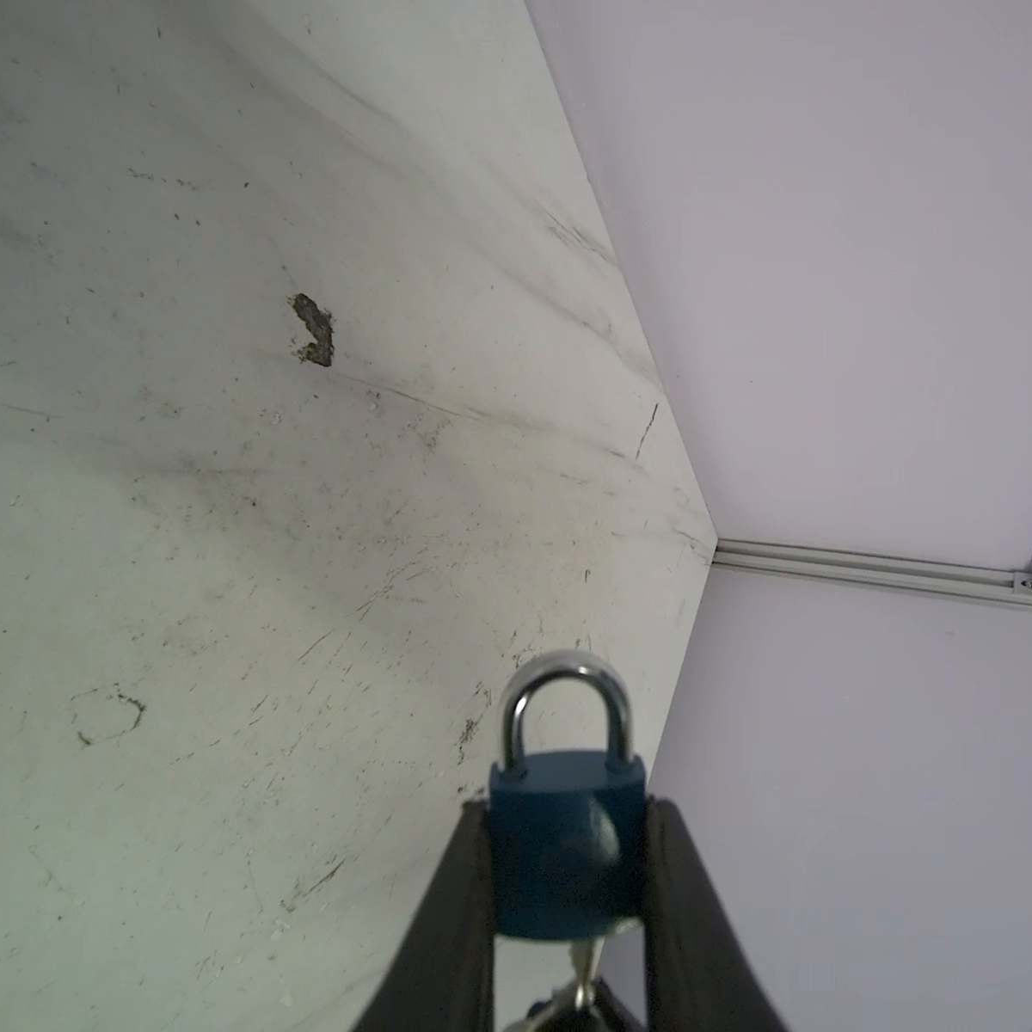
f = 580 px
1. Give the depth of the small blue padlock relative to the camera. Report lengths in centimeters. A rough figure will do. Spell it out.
Eight centimetres
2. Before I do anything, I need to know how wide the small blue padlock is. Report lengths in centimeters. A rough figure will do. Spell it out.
Two centimetres
